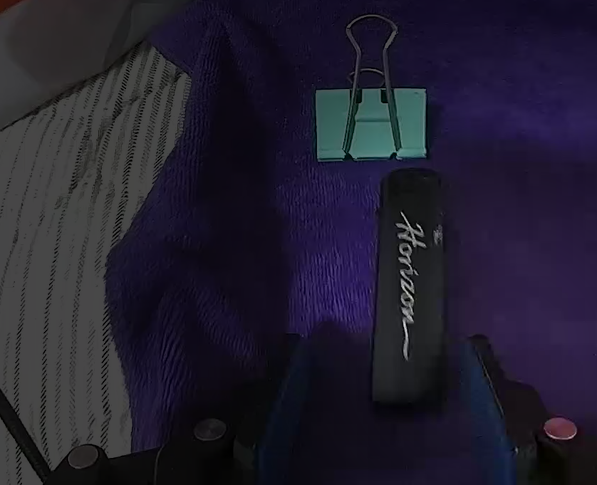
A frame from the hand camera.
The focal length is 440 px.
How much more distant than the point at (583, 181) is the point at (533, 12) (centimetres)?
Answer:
2.5
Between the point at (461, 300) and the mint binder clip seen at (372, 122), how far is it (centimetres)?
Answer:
7.2
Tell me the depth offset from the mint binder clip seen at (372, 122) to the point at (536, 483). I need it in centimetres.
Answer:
-9.2
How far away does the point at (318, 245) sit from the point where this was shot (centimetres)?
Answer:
14.9
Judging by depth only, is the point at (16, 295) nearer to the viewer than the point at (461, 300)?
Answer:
no
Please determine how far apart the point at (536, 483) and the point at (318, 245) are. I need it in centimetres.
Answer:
10.3
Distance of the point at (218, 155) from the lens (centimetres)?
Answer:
14.1
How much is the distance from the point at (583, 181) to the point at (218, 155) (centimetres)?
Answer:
14.0
